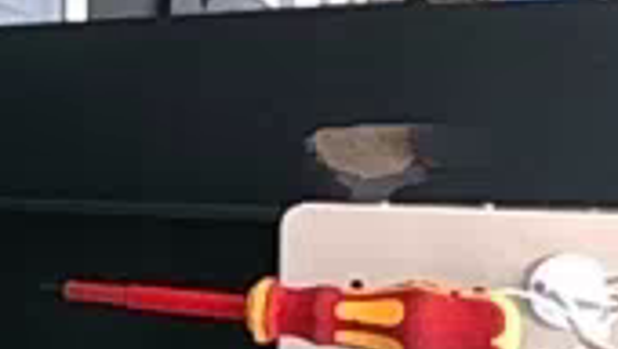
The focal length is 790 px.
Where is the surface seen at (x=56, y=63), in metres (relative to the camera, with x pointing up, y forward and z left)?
(0.069, 0.474, 0.157)

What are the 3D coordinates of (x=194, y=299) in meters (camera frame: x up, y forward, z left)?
(-0.052, 0.319, 0.047)

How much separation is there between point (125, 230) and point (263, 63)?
0.130 meters

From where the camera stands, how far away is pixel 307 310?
11.99 inches

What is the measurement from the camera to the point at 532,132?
0.410m

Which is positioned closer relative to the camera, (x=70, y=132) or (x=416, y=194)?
(x=416, y=194)

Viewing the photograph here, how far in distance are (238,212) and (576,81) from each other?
0.182m

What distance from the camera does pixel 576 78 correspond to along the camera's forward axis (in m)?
0.405

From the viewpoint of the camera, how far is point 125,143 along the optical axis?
1.522 ft

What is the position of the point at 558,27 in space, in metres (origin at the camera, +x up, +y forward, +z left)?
(0.073, 0.406, -0.121)

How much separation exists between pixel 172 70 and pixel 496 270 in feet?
0.694

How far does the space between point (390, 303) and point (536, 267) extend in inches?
4.23

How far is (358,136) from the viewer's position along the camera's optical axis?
1.410ft

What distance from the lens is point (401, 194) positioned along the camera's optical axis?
0.424 m

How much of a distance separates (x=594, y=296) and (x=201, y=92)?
23.0cm

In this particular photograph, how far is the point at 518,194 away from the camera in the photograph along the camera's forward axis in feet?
1.351

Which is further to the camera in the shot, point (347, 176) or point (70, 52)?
point (70, 52)

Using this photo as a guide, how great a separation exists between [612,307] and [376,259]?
10.7 cm

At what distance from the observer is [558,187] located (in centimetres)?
40.7

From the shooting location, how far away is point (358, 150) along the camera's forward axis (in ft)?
1.411
